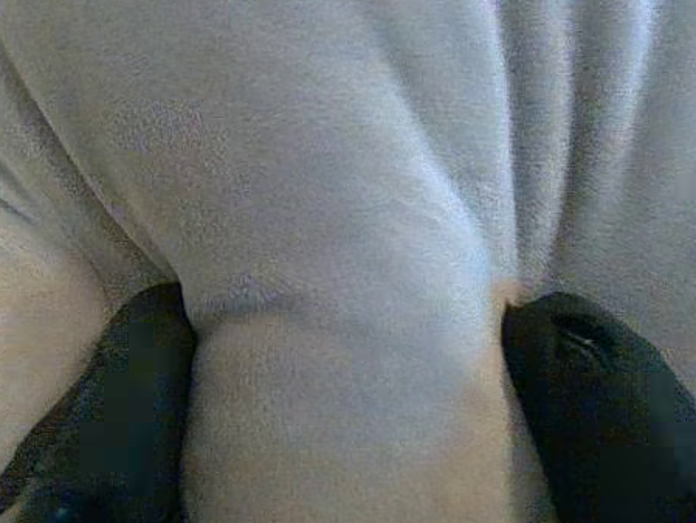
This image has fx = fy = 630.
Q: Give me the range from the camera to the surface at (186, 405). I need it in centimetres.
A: I'd estimate 7.4 centimetres.
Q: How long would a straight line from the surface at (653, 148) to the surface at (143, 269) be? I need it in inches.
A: Around 3.1 inches.
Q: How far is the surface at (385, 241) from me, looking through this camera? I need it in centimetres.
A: Estimated at 7.7 centimetres.
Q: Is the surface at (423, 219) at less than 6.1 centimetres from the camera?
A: no
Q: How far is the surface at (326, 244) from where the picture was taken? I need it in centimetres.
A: That's 7.6 centimetres.
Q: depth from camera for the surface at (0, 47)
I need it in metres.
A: Looks like 0.085 metres.
